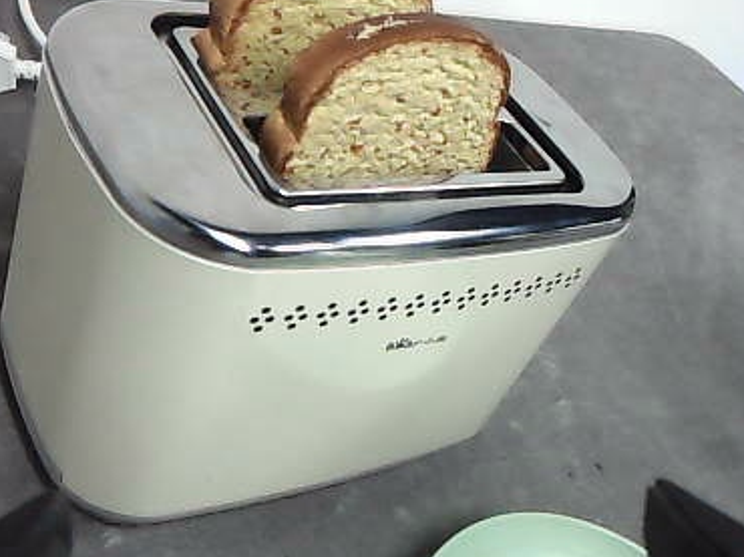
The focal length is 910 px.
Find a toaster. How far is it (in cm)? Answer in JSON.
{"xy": [228, 338], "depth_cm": 31.9}
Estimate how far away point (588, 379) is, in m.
0.61
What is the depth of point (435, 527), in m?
0.47
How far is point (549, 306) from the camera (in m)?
0.42
